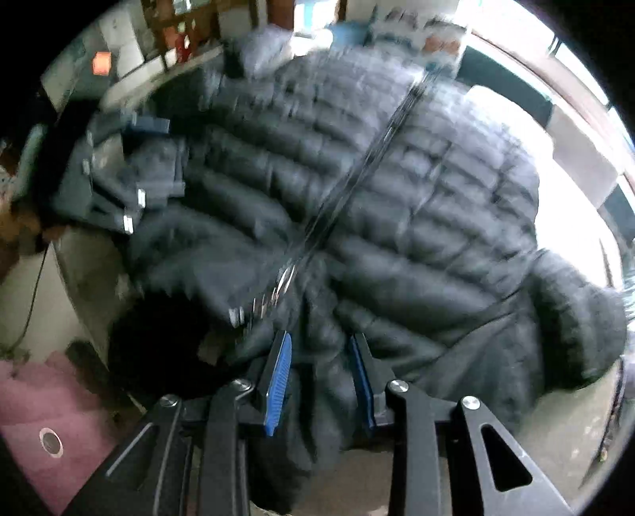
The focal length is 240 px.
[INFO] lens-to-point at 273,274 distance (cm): 17
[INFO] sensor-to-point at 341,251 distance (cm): 17
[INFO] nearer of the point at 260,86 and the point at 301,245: point at 301,245
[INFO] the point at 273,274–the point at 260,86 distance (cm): 25
